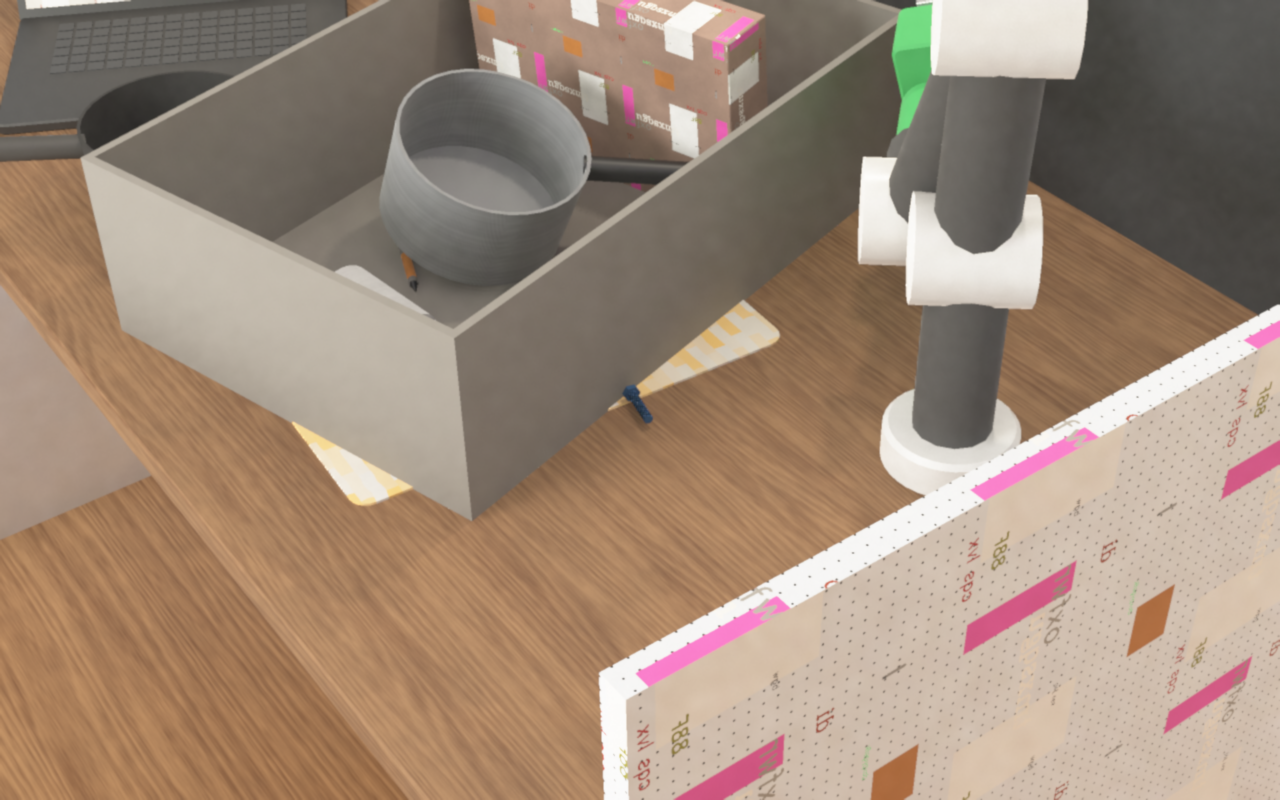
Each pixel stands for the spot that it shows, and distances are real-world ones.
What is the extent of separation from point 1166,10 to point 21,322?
1521mm

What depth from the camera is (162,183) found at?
4.989 feet

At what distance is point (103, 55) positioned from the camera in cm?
191.5

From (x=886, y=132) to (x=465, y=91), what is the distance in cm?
38.5

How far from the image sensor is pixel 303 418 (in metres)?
1.441

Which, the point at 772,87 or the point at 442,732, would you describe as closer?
the point at 442,732

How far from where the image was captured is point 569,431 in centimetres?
142.6

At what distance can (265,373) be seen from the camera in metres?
1.443

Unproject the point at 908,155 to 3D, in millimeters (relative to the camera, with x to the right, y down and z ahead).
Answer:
(187, -171, 1277)

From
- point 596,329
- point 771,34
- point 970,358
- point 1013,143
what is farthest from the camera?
point 771,34

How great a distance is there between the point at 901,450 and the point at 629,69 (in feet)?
1.527

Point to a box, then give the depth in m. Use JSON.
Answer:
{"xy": [634, 68], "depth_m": 1.618}

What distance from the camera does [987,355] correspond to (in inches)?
51.76

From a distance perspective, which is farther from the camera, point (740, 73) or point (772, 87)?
point (772, 87)

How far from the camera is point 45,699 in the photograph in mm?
2291

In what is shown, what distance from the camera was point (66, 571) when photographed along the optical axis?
8.105 ft

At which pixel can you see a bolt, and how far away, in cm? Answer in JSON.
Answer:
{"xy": [637, 402], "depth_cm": 145.2}

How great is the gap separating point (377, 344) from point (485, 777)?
0.331 metres

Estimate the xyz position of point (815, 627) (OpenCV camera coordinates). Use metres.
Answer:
(0.083, 0.108, 0.867)
